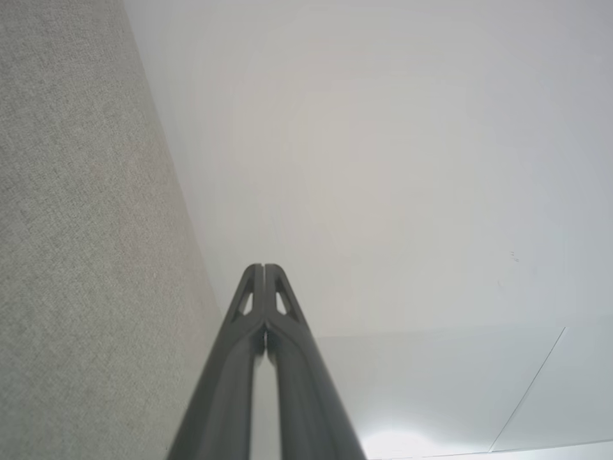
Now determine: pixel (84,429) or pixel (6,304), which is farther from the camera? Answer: Pixel (84,429)
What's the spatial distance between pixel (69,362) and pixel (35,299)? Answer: 44 millimetres
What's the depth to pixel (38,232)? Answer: 148 millimetres
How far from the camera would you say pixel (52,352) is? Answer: 146 millimetres
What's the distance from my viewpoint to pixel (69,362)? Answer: 157 millimetres
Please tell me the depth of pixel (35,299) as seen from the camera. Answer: 141 millimetres
